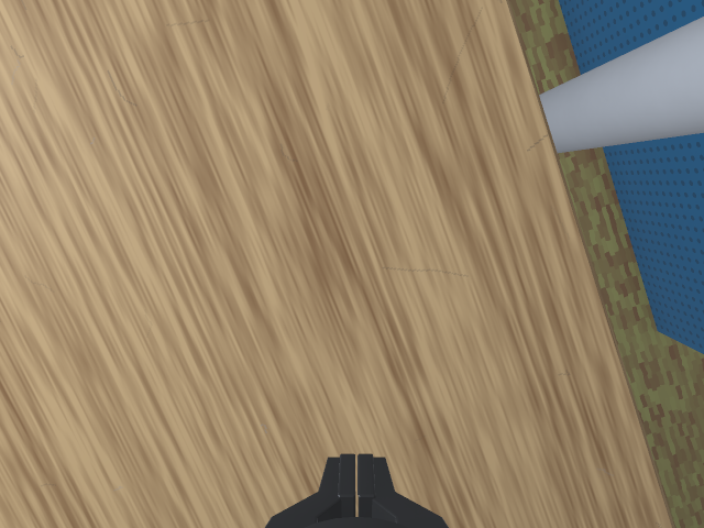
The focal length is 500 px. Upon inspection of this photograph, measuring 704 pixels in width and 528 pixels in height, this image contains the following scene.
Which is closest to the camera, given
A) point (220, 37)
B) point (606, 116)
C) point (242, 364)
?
point (220, 37)

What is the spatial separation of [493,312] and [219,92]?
15.6 centimetres

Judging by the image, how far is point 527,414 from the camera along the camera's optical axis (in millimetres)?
238

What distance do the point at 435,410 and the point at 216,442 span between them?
4.21 inches

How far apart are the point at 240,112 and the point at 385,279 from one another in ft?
0.32

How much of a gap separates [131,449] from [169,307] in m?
0.07

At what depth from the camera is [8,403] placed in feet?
0.79

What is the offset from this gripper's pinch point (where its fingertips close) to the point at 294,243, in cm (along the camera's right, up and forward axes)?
(-2.8, 8.7, 5.1)

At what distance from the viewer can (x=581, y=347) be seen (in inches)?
9.15

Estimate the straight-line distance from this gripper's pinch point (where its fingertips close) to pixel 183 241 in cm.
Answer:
12.8

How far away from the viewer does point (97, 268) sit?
229mm

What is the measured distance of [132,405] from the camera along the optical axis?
0.24 m

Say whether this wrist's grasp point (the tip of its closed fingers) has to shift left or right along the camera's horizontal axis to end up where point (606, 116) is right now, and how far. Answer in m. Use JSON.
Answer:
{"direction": "right", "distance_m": 0.251}

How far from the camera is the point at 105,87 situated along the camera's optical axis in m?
0.22

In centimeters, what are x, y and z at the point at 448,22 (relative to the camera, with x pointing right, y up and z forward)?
(4.0, 10.1, 21.0)

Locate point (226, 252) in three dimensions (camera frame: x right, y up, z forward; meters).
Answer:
(-0.057, 0.005, 0.227)

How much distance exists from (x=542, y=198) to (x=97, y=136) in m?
0.20

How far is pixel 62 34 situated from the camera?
213 millimetres

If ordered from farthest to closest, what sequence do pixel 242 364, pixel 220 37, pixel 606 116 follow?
pixel 606 116, pixel 242 364, pixel 220 37

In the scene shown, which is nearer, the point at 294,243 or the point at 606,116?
the point at 294,243

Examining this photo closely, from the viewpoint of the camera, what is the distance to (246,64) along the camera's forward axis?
0.702 feet

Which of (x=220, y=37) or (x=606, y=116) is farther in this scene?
(x=606, y=116)

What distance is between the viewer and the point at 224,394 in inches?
9.39

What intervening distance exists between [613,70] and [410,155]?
0.37 metres

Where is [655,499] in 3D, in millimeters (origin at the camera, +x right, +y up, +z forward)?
(148, -115, 245)

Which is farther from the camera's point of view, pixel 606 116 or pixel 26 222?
pixel 606 116
